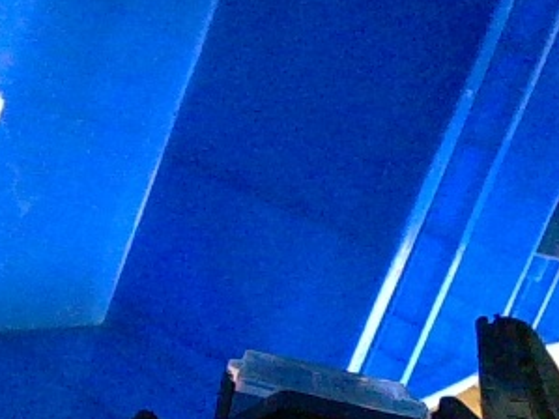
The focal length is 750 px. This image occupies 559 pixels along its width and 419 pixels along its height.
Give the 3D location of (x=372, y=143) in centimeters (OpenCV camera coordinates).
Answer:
(5.1, -3.6, 42.5)

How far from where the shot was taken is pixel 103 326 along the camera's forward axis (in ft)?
1.476

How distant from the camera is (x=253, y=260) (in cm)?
44.9

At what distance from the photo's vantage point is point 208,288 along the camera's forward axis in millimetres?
459

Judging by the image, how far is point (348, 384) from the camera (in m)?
0.115

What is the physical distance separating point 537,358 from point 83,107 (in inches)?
11.54

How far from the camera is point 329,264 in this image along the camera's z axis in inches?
16.94

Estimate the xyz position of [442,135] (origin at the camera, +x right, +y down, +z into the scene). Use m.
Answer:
(0.086, -0.039, 0.410)

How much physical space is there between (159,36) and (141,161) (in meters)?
0.073

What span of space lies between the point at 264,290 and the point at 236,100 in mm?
117

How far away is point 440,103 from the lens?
1.349ft

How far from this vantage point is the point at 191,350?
0.460 m

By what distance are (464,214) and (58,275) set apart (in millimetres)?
279

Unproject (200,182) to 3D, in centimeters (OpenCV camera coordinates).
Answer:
(-4.9, -1.6, 46.4)

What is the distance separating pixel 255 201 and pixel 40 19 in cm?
16.2

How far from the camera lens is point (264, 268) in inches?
17.56

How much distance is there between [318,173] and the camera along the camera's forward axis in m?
0.437

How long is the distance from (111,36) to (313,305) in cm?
18.7
